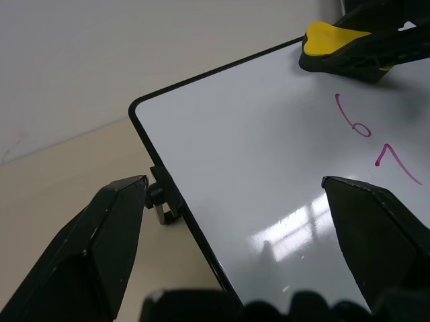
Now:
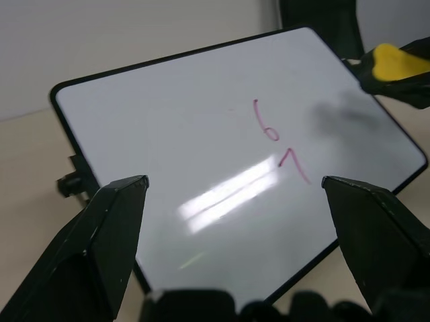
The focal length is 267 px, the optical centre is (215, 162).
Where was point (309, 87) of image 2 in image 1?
hidden
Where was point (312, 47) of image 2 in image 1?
hidden
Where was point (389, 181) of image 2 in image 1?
out of view
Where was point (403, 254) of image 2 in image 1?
on the gripper
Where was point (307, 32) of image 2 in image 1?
hidden
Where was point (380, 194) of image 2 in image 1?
on the gripper
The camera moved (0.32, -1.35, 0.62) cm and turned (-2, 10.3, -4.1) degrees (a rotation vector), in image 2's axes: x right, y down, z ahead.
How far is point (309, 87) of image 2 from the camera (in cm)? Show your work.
Same point in image 1: hidden, so can't triangulate
Depth ≈ 28.2 cm
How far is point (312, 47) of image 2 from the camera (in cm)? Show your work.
Same point in image 1: hidden, so can't triangulate
Depth ≈ 30.9 cm
